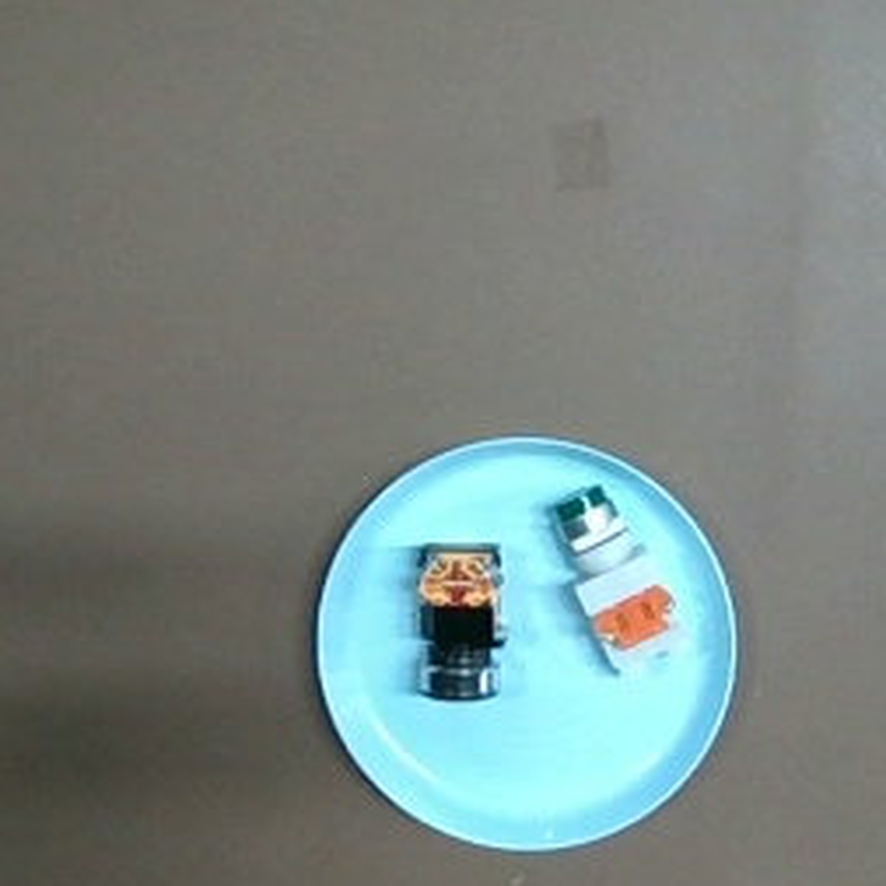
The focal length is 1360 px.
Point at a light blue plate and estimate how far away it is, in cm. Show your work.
Pixel: (576, 751)
Edges: (316, 644), (733, 644)
Size in the image = 733 - 316 = 417 px
True size ~ 18.5 cm
Depth = focal length * true size / size in the image = 1360 * 18.5 / 417 = 60.3 cm
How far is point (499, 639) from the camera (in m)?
0.60
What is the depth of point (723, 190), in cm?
59.0
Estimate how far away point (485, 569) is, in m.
0.59
